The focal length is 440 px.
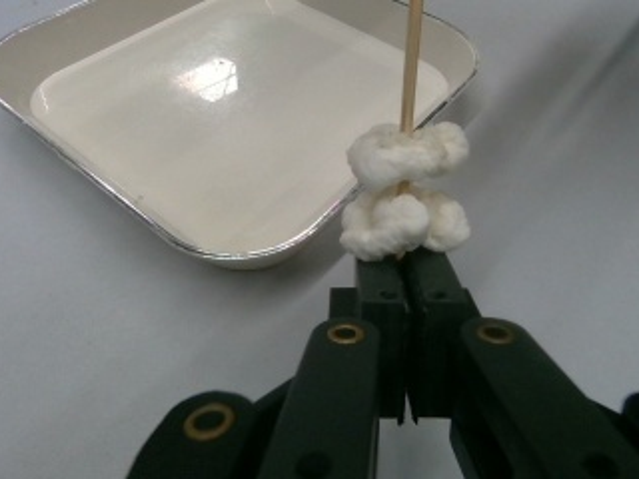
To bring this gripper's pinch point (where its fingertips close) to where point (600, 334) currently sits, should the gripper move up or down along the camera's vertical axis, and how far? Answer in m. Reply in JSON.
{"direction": "down", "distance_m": 0.021}

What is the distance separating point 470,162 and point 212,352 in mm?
116

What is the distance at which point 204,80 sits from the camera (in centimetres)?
18.8

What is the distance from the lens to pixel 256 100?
0.181 meters

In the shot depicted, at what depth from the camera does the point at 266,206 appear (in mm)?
150

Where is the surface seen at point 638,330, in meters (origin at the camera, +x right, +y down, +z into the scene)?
(0.098, 0.028, 0.126)

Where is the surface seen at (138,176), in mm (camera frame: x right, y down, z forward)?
(-64, -22, 158)

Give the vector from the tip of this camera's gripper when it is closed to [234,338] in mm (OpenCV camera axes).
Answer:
(-41, 21, 13)

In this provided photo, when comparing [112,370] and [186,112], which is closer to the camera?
[112,370]

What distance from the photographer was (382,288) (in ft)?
0.273

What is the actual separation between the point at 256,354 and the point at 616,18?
0.260m

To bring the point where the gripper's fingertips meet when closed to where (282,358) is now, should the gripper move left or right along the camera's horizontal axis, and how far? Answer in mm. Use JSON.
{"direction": "left", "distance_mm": 27}

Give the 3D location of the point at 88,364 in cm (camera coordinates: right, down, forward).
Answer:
(-6.3, 3.4, 12.2)

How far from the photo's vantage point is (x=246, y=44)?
203mm

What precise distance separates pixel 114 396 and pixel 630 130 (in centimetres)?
21.5

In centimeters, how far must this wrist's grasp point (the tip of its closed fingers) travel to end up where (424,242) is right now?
2.1

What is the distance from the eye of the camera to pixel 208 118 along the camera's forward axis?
175 millimetres

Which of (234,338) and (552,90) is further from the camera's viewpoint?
(552,90)

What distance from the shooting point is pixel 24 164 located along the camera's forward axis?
16.3 cm

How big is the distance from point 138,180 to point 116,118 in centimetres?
3.5

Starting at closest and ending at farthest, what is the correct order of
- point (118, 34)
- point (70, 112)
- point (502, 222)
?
point (502, 222)
point (70, 112)
point (118, 34)

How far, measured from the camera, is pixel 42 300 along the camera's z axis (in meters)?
0.132

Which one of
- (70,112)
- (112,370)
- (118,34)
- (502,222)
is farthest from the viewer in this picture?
(118,34)

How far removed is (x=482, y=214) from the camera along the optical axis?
15.1 cm

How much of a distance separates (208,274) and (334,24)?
0.480ft

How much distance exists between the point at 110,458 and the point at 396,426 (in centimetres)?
7.1

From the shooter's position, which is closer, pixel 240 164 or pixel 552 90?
pixel 240 164
